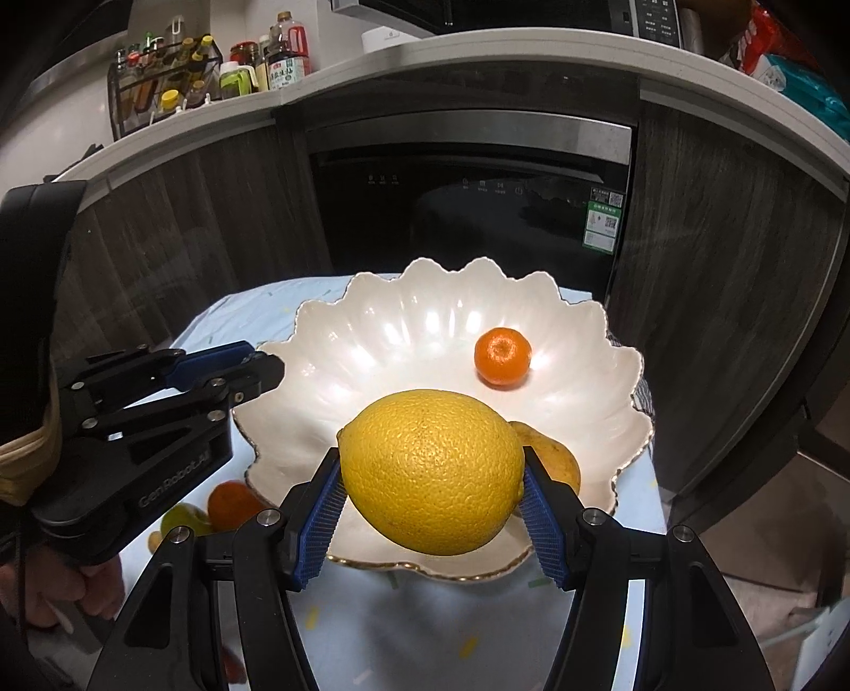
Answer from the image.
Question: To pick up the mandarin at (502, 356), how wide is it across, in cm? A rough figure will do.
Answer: It measures about 5 centimetres.

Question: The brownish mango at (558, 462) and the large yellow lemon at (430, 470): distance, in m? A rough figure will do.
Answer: Just about 0.11 metres.

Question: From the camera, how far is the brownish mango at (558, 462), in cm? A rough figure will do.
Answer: It's roughly 16 centimetres from the lens.

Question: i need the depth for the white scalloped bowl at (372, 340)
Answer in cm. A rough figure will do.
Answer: Around 31 centimetres.

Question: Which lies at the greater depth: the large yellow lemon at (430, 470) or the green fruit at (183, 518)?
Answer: The farther one is the green fruit.

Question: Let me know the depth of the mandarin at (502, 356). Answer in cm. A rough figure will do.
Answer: About 25 centimetres from the camera.

